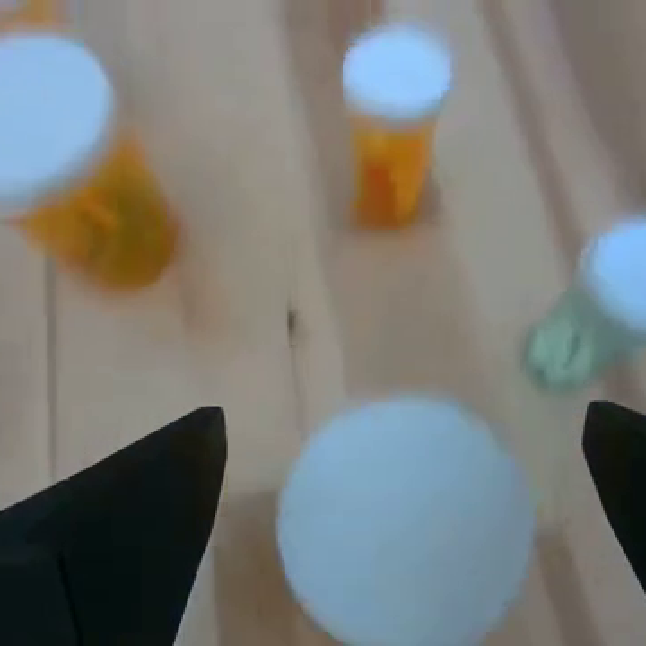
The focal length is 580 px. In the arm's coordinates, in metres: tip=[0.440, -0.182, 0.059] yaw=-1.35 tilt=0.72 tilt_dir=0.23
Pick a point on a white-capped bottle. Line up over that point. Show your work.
White-capped bottle: at (404, 517)
Going straight down, the gripper lands at: (402, 430)
Gap right in the picture ≈ -0.001 m
Gap up in the picture ≈ -0.016 m
Picture right, in the arm's axes = (cos(yaw), sin(yaw)) = (cos(-1.35), sin(-1.35)) = (0.219, -0.976)
Picture up, in the arm's axes = (-sin(yaw), cos(yaw)) = (0.976, 0.219)
Move = gap right · picture right + gap up · picture up = -0.001 · (0.219, -0.976) + (-0.016) · (0.976, 0.219) = (-0.016, -0.003) m
Goal = tip + move = (0.440, -0.182) + (-0.016, -0.003) = (0.424, -0.185) m
Distance to move = √((-0.016)² + (-0.003)²) = 0.016 m
Already lined up (within 0.02 m)? 0.016 < 0.02, so yes
